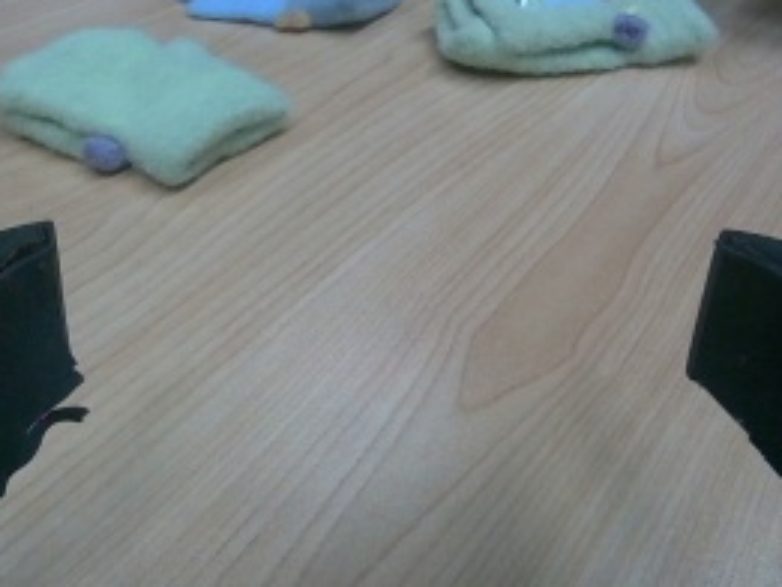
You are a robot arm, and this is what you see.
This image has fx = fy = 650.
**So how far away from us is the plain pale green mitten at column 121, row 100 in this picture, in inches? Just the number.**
9.6

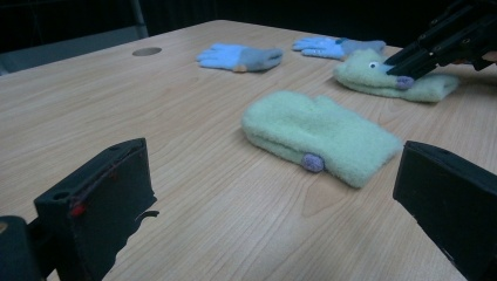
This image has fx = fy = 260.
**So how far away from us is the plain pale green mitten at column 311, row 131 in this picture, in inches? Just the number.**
7.6

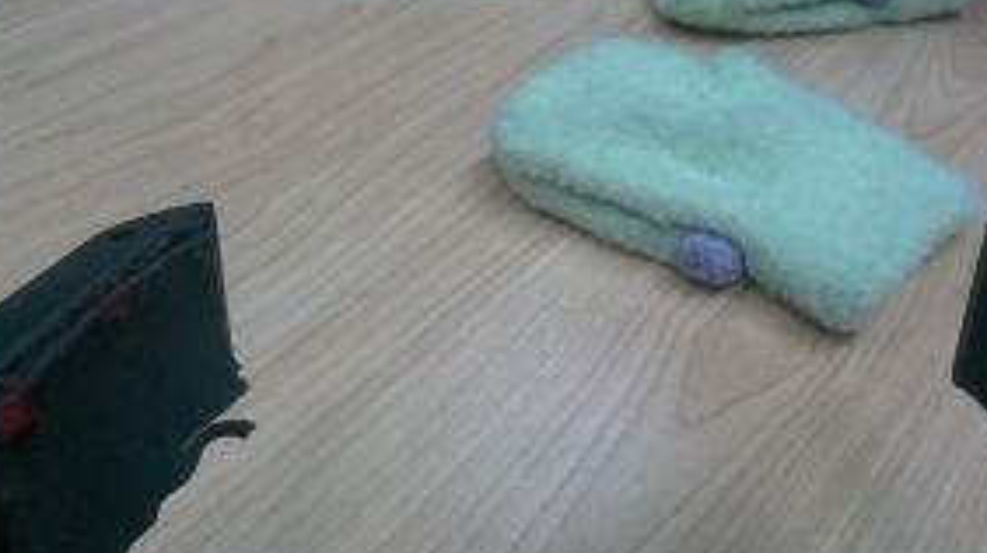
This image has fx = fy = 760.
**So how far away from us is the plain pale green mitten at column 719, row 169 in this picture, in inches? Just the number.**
7.4

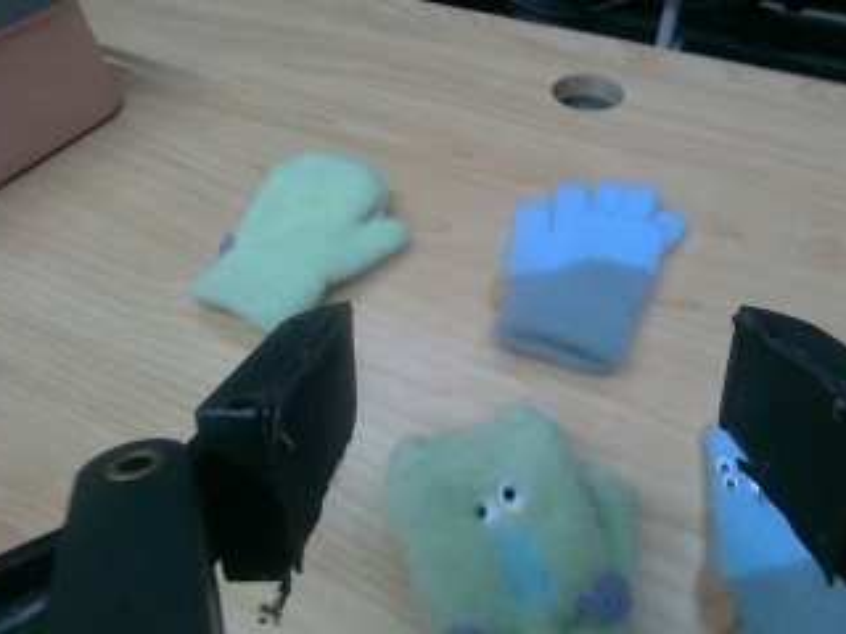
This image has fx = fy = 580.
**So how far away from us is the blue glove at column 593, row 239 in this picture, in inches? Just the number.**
11.4

